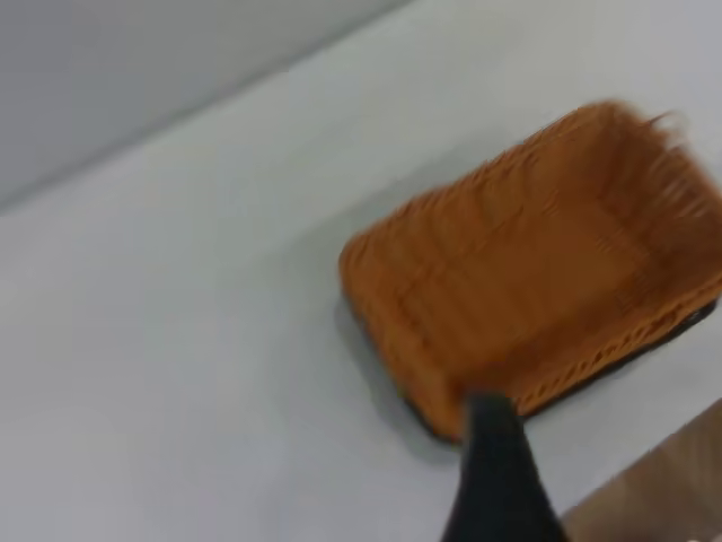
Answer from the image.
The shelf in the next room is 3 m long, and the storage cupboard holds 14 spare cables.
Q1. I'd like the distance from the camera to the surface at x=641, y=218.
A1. roughly 69.3 centimeters

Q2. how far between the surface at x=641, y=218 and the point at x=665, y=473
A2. roughly 99.6 centimeters

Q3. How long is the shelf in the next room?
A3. The shelf in the next room is 3 m long.

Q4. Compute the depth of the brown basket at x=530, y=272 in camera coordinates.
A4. roughly 69.7 centimeters

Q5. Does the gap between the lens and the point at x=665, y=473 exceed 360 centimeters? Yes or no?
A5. no

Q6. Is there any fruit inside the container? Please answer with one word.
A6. No

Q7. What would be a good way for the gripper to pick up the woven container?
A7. Pinch it by the rim

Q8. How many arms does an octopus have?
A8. An octopus has eight arms.

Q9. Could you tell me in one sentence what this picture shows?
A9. An empty orange-brown woven basket sits on a white surface, with a dark gripper finger reaching in from the bottom edge.

